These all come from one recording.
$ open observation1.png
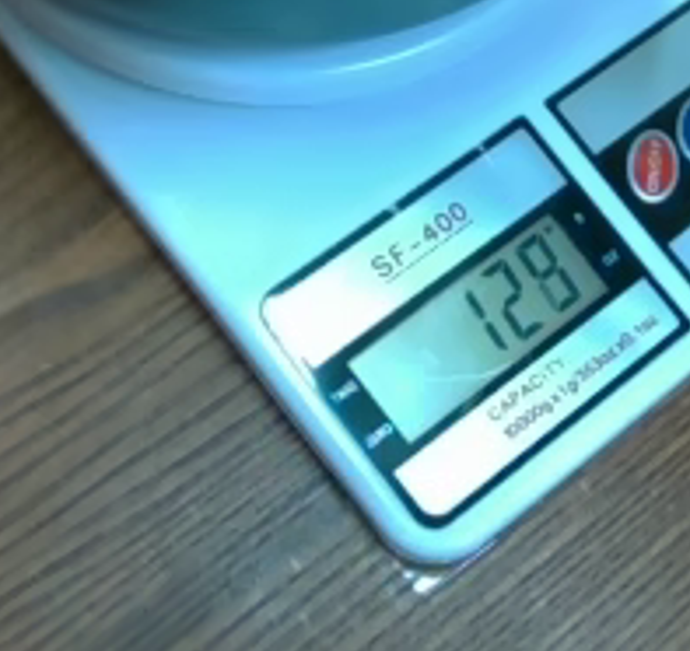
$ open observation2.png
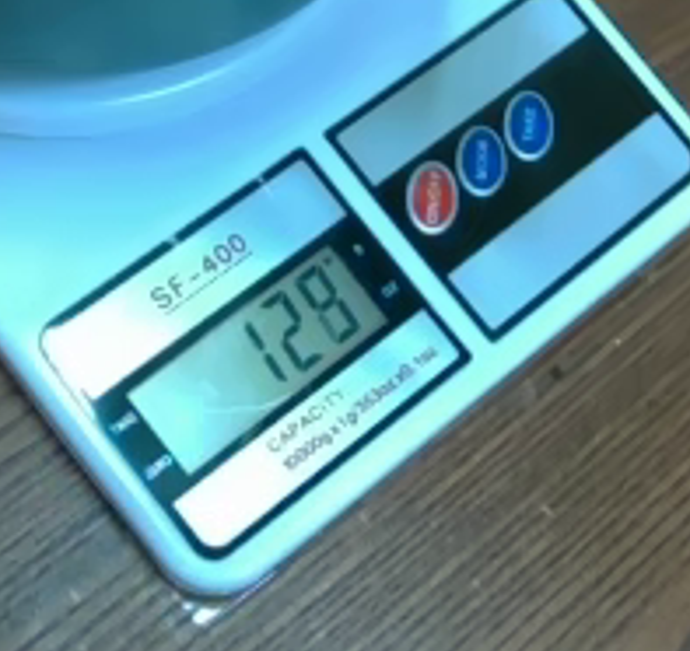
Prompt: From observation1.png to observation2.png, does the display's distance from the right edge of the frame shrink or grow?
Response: grow

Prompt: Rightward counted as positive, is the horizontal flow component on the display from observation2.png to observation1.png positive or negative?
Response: positive

